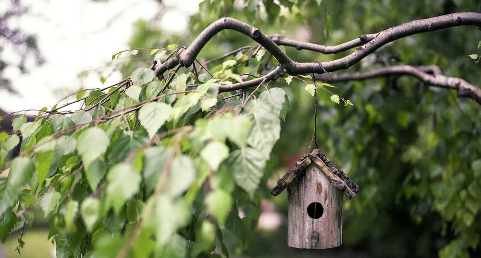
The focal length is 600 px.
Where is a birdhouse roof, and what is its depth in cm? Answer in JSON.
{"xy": [325, 167], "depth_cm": 117.4}
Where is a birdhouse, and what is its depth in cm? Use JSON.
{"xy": [315, 202], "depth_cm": 119.6}
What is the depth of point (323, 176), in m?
1.192
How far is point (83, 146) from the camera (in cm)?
88.0
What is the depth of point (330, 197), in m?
1.202
